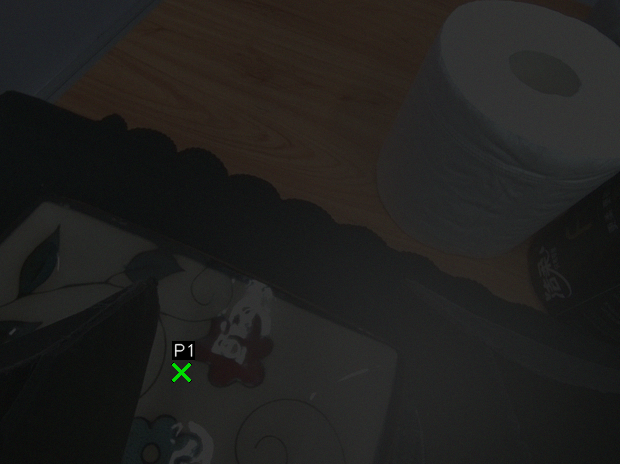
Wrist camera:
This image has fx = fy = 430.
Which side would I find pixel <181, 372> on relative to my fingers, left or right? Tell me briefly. Left, I think.
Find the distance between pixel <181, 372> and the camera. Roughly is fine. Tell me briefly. Maybe 20 cm.
